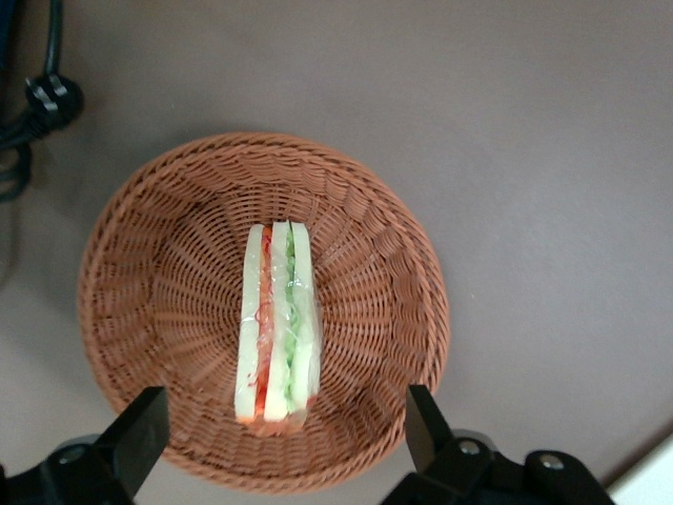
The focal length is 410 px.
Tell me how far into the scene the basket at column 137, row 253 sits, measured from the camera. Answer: 34 centimetres
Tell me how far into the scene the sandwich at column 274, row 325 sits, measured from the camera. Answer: 27 centimetres
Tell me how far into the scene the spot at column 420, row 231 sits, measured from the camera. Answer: 29 centimetres
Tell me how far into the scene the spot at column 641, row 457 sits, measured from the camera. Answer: 37 centimetres
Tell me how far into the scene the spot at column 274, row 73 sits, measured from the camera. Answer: 33 centimetres
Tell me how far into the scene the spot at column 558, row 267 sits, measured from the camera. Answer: 34 centimetres
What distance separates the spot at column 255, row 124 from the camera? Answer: 34 centimetres
